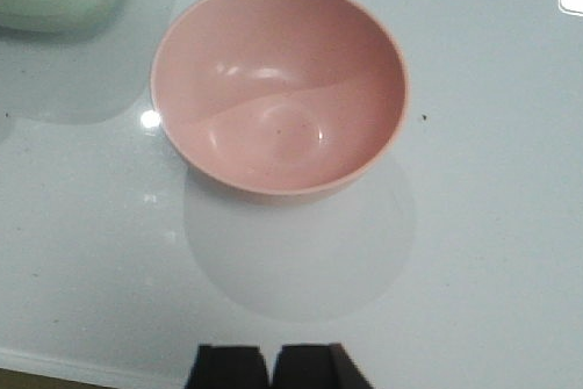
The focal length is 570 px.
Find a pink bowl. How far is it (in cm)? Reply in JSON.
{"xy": [280, 87], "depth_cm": 35.5}
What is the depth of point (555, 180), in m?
0.350
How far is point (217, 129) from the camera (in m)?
0.335
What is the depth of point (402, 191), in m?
0.344
